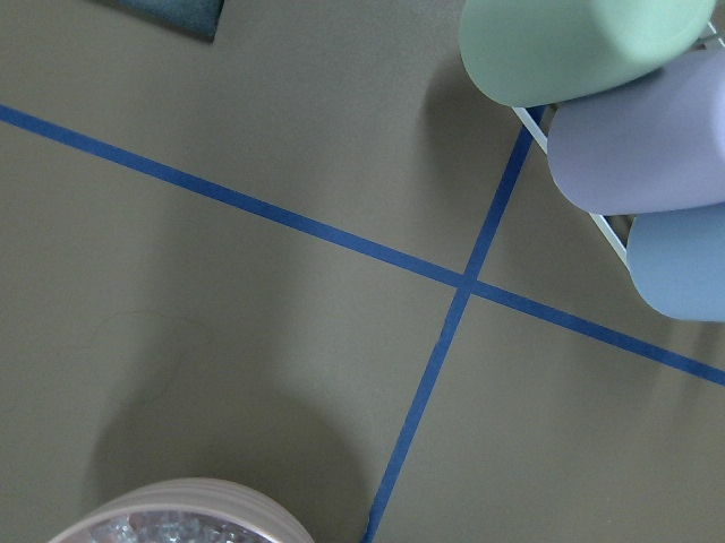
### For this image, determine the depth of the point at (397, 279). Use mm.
359 millimeters.

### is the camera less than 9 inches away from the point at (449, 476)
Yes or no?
No.

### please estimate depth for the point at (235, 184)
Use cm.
35.0 centimeters.

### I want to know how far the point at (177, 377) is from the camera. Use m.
0.364 meters.

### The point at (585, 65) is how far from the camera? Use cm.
21.1 centimeters.

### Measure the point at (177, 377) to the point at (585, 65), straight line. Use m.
0.310 meters.

